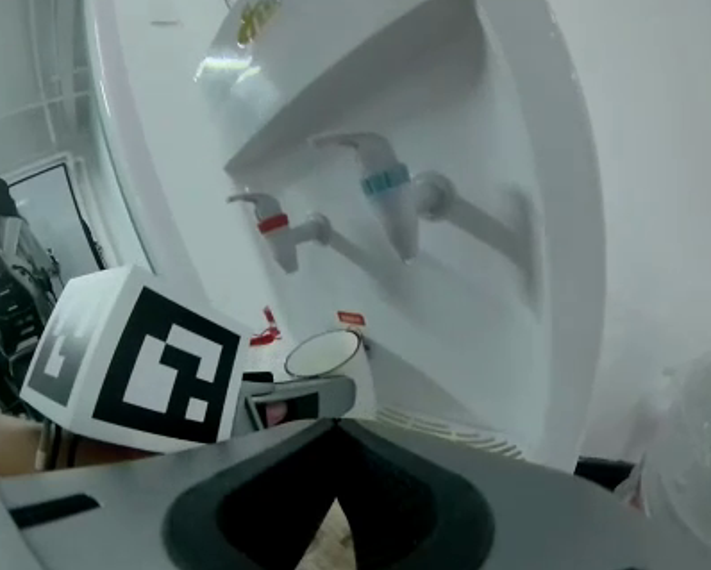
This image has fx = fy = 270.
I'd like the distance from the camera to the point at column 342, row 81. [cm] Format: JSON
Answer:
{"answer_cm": 12.6}
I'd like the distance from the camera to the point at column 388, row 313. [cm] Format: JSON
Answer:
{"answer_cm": 21.9}
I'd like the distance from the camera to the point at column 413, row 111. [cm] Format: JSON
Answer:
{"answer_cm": 12.4}
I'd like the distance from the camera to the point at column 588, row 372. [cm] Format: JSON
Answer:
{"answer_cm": 12.5}
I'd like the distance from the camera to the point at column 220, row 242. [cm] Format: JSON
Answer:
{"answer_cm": 65.2}
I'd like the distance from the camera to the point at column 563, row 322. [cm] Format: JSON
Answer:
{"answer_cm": 12.7}
